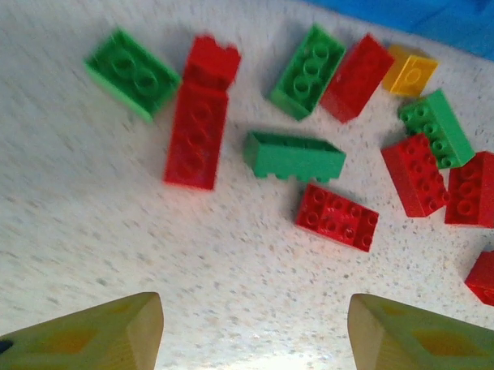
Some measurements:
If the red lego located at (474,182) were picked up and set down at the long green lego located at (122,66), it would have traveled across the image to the left.
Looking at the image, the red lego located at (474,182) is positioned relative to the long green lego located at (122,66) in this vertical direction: down.
